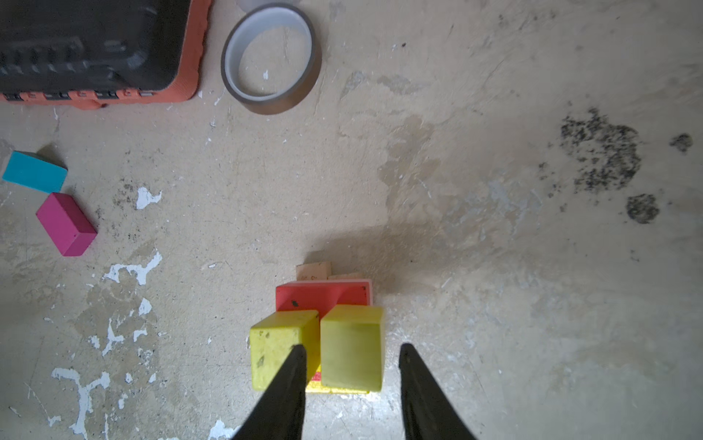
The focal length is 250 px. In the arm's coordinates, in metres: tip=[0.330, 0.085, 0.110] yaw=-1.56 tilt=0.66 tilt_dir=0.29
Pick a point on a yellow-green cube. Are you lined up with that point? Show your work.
Yellow-green cube: pixel (350, 367)
Spot straight below the gripper: (359, 340)
Error right in the image ≈ -0.005 m
Error up in the image ≈ -0.012 m
Image right, in the arm's axes = (cos(yaw), sin(yaw)) = (cos(-1.56), sin(-1.56)) = (0.011, -1.000)
Image up, in the arm's axes = (-sin(yaw), cos(yaw)) = (1.000, 0.011)
Move = error right * image right + error up * image up = -0.005 * (0.011, -1.000) + (-0.012) * (1.000, 0.011) = (-0.012, 0.005) m
New position = tip + move = (0.330, 0.085) + (-0.012, 0.005) = (0.318, 0.090) m
Distance to move = sqrt((-0.012)^2 + 0.005^2) = 0.013 m
Lined up (within 0.02 m)? 0.013 < 0.02, so yes
